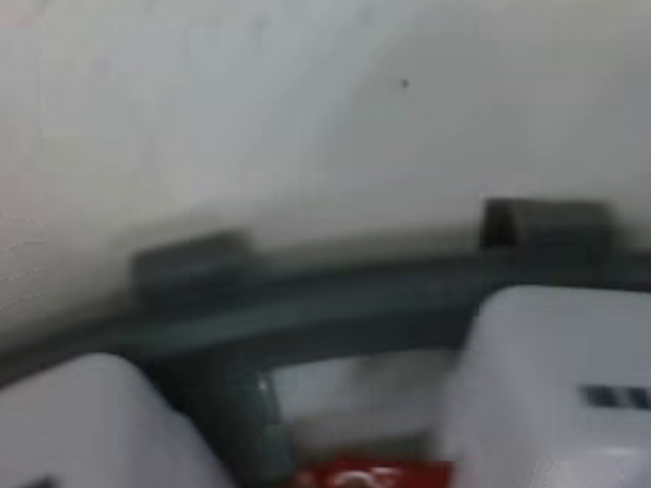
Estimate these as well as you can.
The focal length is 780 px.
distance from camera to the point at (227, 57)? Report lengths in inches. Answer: 4.0 inches
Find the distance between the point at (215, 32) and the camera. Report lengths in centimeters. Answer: 9.9 centimeters
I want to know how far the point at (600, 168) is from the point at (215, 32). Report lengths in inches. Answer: 2.3 inches
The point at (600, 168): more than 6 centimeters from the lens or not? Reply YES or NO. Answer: YES
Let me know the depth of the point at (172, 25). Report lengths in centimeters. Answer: 9.8 centimeters
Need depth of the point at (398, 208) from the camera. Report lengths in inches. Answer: 4.5 inches
